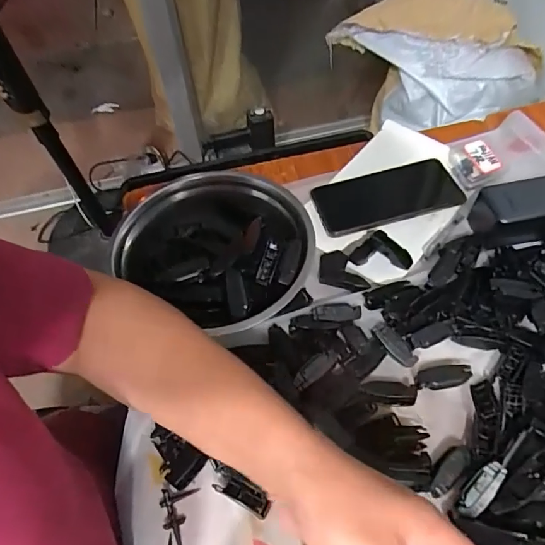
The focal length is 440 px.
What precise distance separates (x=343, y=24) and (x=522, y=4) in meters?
0.483

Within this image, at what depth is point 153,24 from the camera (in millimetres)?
1214

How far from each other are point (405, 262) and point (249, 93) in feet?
3.595

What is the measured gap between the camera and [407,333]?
1.403ft

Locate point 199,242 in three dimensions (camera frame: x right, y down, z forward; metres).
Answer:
(-0.078, -0.031, 0.465)

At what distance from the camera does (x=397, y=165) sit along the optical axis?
0.548 m

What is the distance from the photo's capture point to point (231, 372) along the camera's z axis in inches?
10.76

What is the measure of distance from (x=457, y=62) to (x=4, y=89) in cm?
94.1

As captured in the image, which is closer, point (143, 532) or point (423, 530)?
point (423, 530)

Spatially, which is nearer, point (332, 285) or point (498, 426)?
point (498, 426)

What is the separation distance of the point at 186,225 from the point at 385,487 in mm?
349

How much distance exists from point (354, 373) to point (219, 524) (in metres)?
0.170

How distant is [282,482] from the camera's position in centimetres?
22.4

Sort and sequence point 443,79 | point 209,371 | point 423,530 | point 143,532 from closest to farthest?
point 423,530
point 209,371
point 143,532
point 443,79

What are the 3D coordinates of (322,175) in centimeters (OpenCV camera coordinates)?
(6.3, -12.1, 55.7)

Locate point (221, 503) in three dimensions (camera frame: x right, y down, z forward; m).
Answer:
(-0.043, 0.192, 0.358)

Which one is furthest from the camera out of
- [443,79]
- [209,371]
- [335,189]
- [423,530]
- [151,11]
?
[151,11]

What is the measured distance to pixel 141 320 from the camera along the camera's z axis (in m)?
0.308

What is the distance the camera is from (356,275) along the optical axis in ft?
1.512

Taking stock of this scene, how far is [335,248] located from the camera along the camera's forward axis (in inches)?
19.53

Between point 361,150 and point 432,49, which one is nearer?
point 361,150

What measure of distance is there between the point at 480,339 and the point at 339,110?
1.222m

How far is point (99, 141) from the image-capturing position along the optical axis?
1.675m
